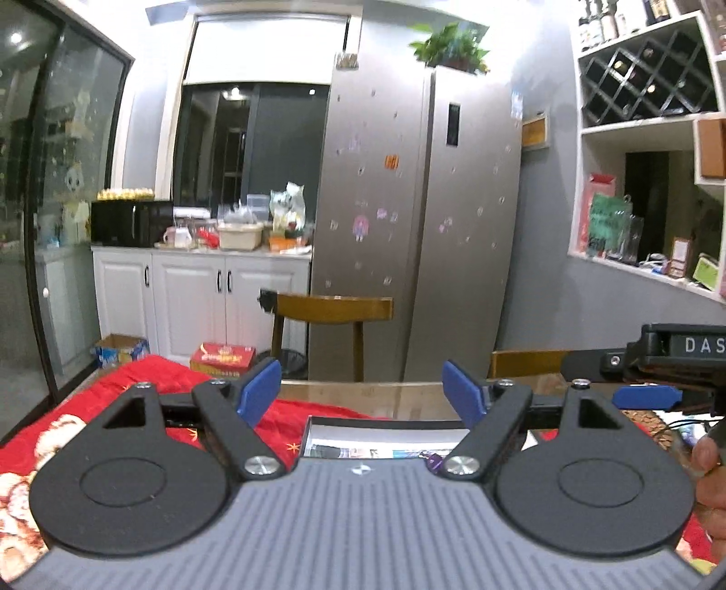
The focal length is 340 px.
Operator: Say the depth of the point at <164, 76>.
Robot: Approximately 1.71 metres.
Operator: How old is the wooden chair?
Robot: Can't tell from the photo.
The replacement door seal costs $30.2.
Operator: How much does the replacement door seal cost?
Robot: $30.2
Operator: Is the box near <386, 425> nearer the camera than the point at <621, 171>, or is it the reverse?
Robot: The box near <386, 425>.
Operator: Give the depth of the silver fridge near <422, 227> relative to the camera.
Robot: Approximately 1.44 metres.
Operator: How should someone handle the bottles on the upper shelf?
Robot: Grip firmly and keep them upright.
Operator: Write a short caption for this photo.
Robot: A robot gripper in a home dining area
